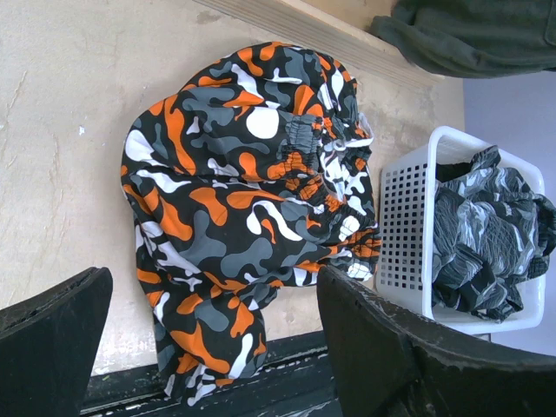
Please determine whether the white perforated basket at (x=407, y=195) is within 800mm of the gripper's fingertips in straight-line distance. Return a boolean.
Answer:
True
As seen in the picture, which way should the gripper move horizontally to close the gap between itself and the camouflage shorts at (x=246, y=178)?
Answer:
Right
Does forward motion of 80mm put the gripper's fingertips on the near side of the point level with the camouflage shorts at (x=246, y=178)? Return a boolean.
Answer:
True
